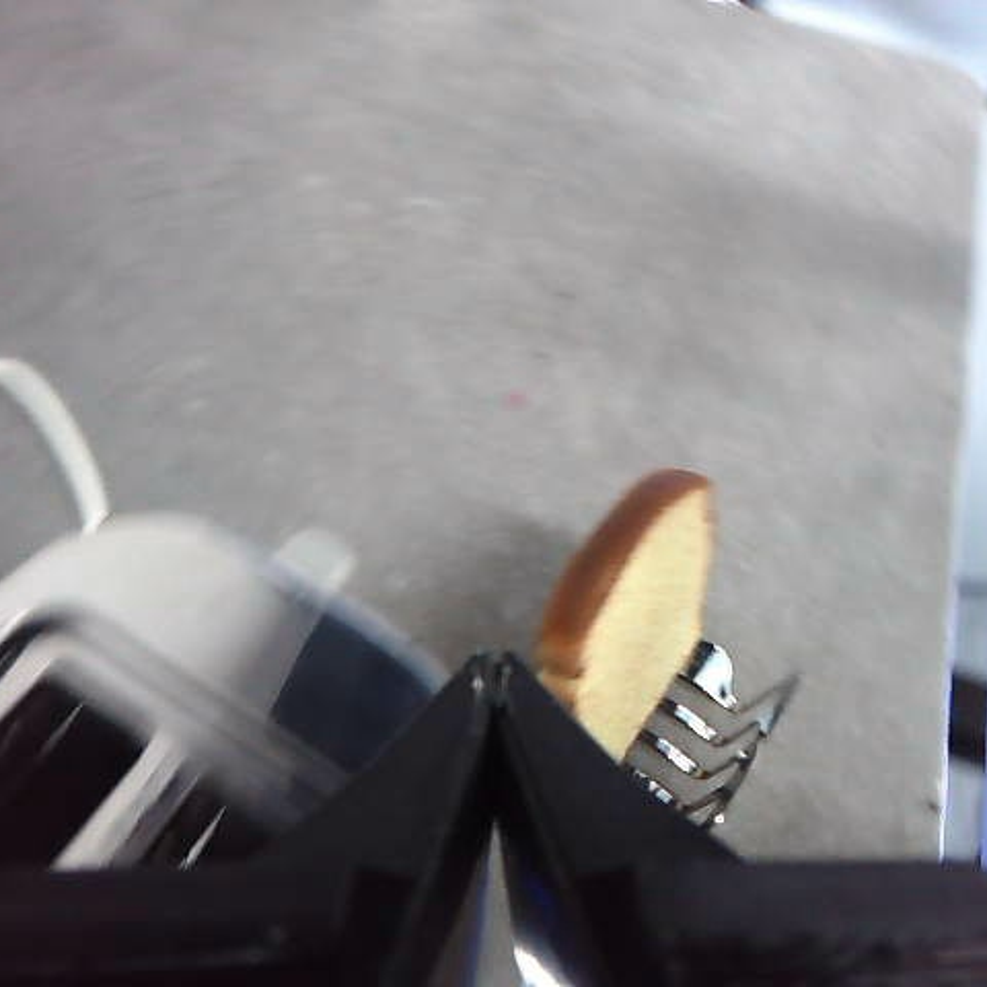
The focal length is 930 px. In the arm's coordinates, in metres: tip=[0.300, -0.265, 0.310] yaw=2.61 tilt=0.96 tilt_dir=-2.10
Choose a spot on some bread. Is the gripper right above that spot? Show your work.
Bread: at (622, 626)
Where the gripper would land: (490, 980)
Error right in the picture: about 0.049 m
Error up in the picture: about 0.101 m
Picture right, in the arm's axes = (cos(yaw), sin(yaw)) = (cos(2.61), sin(2.61)) = (-0.862, 0.507)
Picture up, in the arm's axes = (-sin(yaw), cos(yaw)) = (-0.507, -0.862)
Move = error right * picture right + error up * picture up = 0.049 * (-0.862, 0.507) + 0.101 * (-0.507, -0.862) = (-0.093, -0.062) m
Goal = tip + move = (0.300, -0.265) + (-0.093, -0.062) = (0.207, -0.327) m
Distance to move = sqrt((-0.093)^2 + (-0.062)^2) = 0.112 m
Lined up (within 0.02 m)? 0.112 >= 0.02, so no
